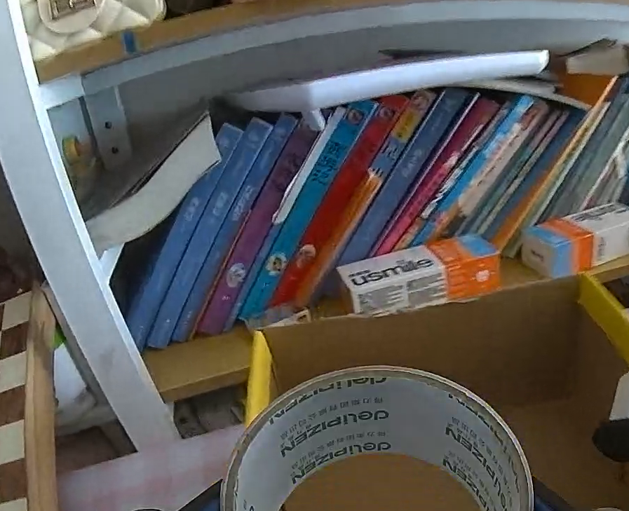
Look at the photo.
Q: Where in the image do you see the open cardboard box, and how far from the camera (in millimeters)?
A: (x=611, y=311), 291 millimeters
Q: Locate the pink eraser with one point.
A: not visible
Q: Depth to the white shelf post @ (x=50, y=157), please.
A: 326 millimeters
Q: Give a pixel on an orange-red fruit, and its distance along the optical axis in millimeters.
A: no orange-red fruit in view
